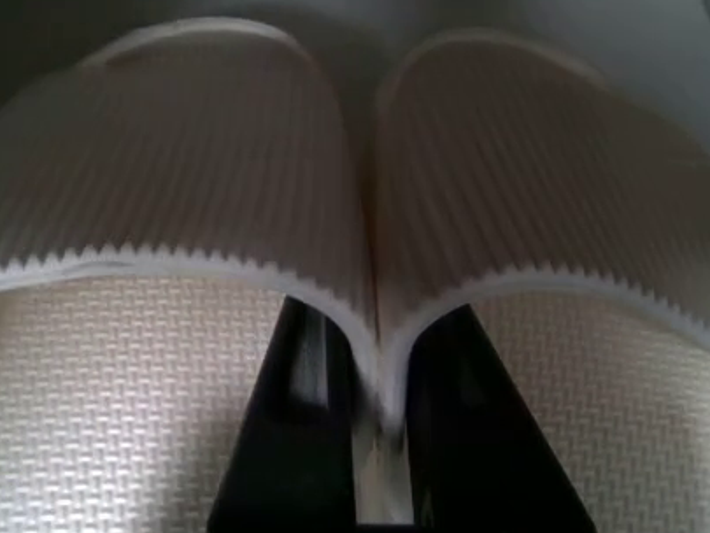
Between point (221, 355) and point (574, 9), the one more in the foreground is point (221, 355).
The distance from the camera to point (582, 42) is 9.9 inches.
The depth at point (610, 34) is 10.0 inches.
The picture puts point (523, 11) at a depth of 10.1 inches.
The distance separating point (610, 34) and point (523, 11) is roughly 1.5 inches.
